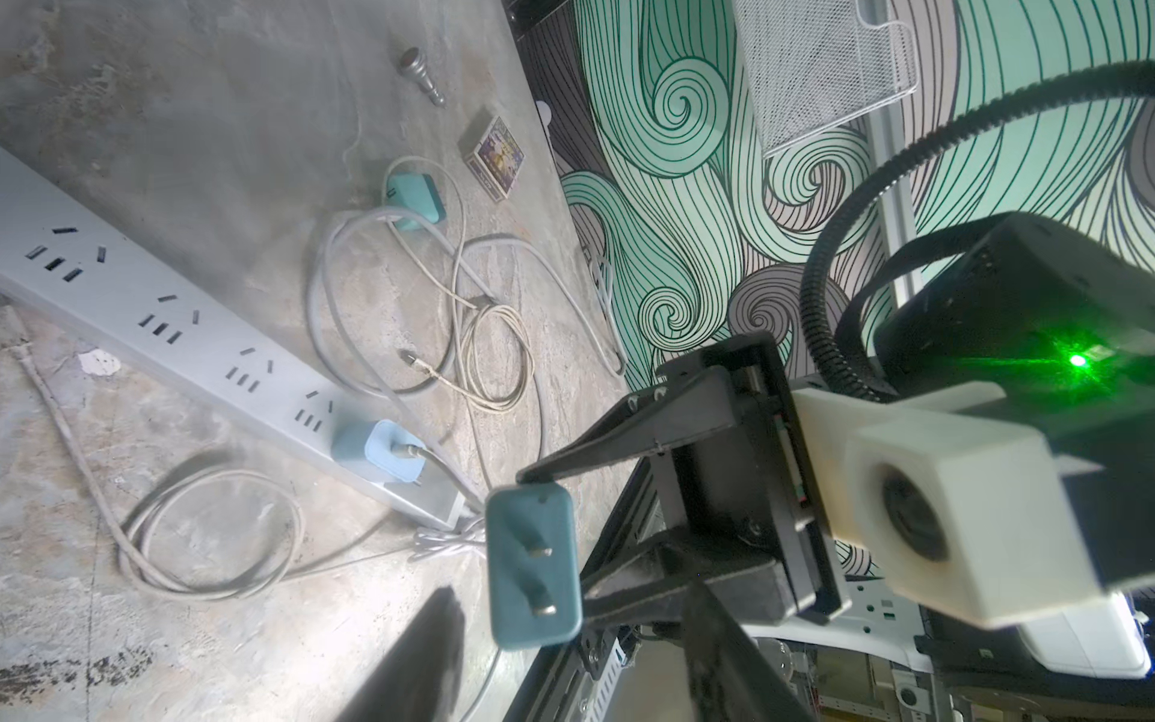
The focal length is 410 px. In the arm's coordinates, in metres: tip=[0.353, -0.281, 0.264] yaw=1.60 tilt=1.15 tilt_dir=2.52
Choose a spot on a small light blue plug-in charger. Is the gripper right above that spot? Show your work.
Small light blue plug-in charger: at (375, 453)
Spot straight below the gripper: (215, 554)
Error right in the picture ≈ 0.050 m
Error up in the picture ≈ 0.055 m
Picture right, in the arm's axes = (cos(yaw), sin(yaw)) = (cos(1.60), sin(1.60)) = (-0.029, 1.000)
Picture up, in the arm's axes = (-sin(yaw), cos(yaw)) = (-1.000, -0.029)
Move = error right × picture right + error up × picture up = 0.050 × (-0.029, 1.000) + 0.055 × (-1.000, -0.029) = (-0.056, 0.048) m
New position = tip + move = (0.353, -0.281) + (-0.056, 0.048) = (0.297, -0.233) m
Distance to move = √((-0.056)² + 0.048²) = 0.074 m
Lined up (within 0.02 m)? 0.074 ≥ 0.02, so no
